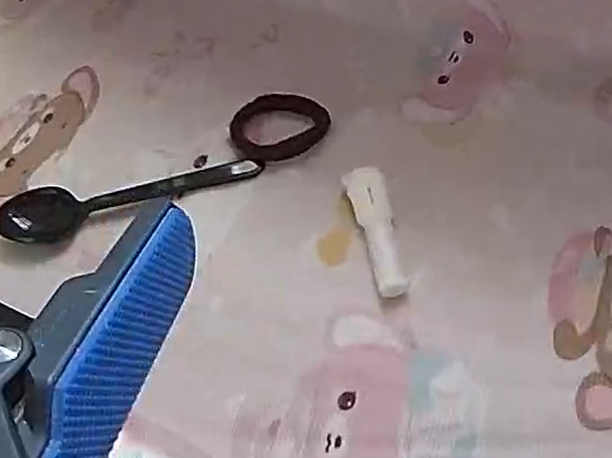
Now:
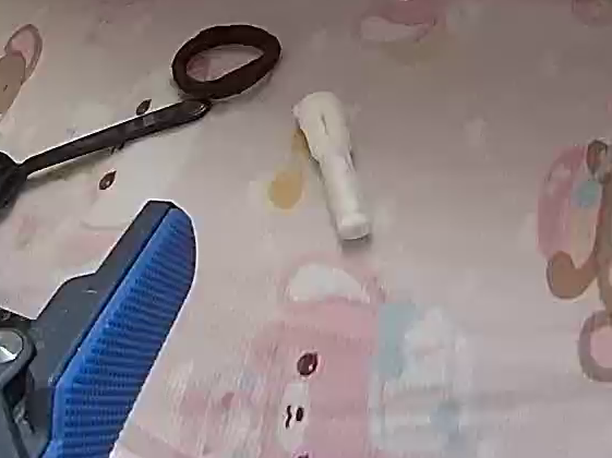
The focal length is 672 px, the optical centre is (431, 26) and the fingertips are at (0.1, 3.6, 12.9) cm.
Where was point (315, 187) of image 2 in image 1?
[359, 249]
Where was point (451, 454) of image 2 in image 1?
out of view
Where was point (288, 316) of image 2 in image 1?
[331, 359]
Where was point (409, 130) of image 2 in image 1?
[443, 205]
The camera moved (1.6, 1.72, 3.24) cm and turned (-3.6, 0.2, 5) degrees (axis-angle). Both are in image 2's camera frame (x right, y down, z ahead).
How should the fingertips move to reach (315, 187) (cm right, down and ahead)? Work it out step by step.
Same point in image 1: (359, 249)
Lens distortion: small
With the camera's turn undone = (359, 249) rotated by (3.6, -0.2, -5) degrees = (376, 209)
Parallax in x = 376 - 315 = 61 px
Pixels from centre = 376 - 431 = -55 px
Depth = (focal length * move right - pixels from centre * move ahead) / parallax = (672 * 1.6 - (-55) * 3.24) / 61 = (1075.2 - (-178.2)) / 61 = 1253.4 / 61 = 20.5 cm
Right of the camera ≈ -3.7 cm
Down from the camera ≈ 5.1 cm
From the fingertips = (right, down, depth) - fingertips = (-3.7, 5.1, 20.5) - (0.1, 3.6, 12.9) = (-3.8, 1.5, 7.6) cm
If I closed now, would that point be between the fingertips? no
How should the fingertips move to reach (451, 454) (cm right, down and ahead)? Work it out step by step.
Same point in image 1: out of view, so can't triangulate
Estimated depth ≈ 14.1 cm
Right of the camera ≈ 0.5 cm
Down from the camera ≈ 10.5 cm
From the fingertips = (right, down, depth) - fingertips = (0.5, 10.5, 14.1) - (0.1, 3.6, 12.9) = (0.4, 6.9, 1.2) cm
If I closed now, would that point be between the fingertips? no
